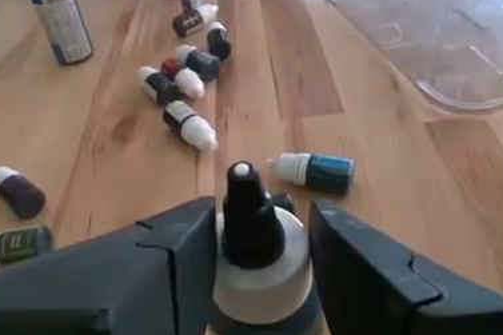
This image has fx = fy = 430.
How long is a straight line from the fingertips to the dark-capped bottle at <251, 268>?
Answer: 1.7 centimetres
